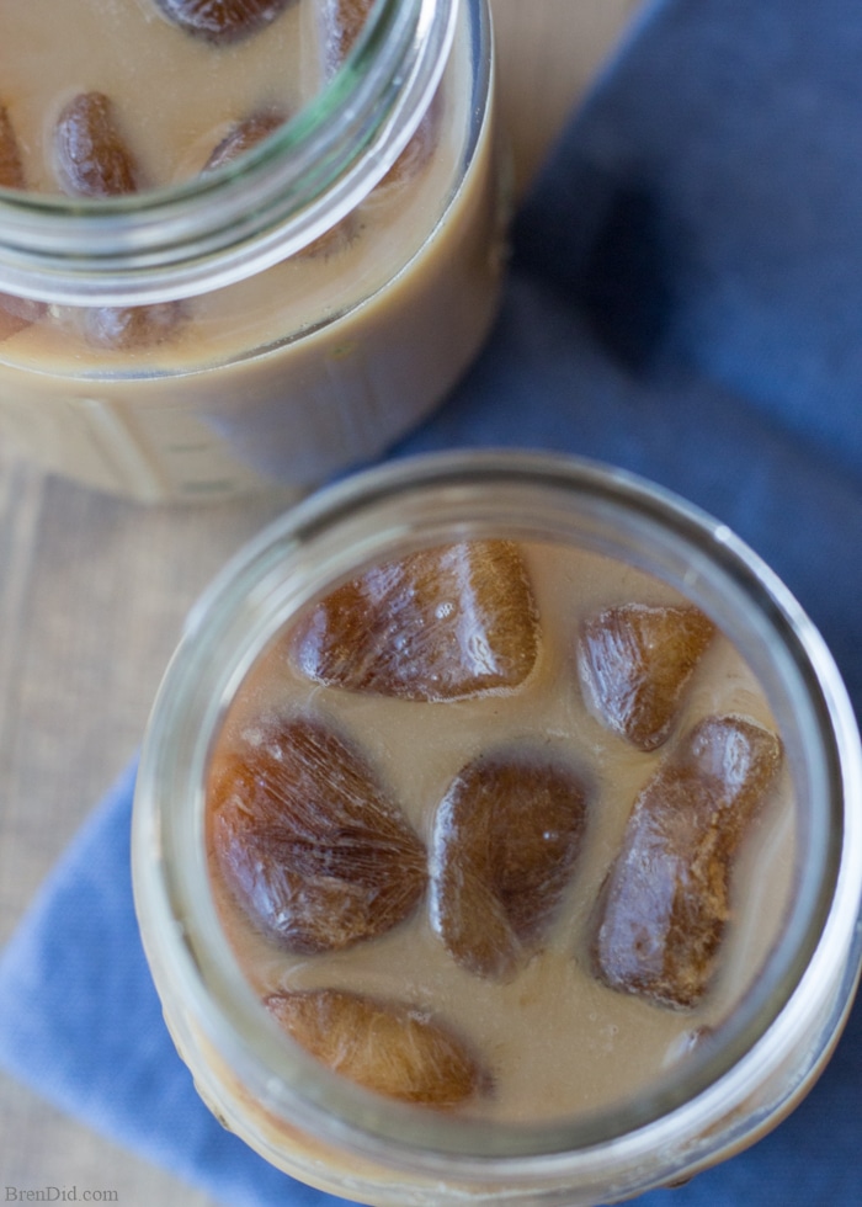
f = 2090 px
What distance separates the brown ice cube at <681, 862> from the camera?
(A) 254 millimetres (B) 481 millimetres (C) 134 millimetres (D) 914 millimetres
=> A
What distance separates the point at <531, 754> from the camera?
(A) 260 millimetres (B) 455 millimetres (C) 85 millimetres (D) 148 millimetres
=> A
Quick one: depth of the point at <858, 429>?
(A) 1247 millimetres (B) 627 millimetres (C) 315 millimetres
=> C
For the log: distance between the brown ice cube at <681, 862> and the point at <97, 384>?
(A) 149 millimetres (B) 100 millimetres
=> B
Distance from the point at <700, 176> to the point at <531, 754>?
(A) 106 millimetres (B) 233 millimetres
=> A
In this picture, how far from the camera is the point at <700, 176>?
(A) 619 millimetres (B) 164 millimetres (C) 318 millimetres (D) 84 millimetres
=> C
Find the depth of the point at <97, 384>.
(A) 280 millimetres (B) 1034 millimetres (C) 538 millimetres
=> A
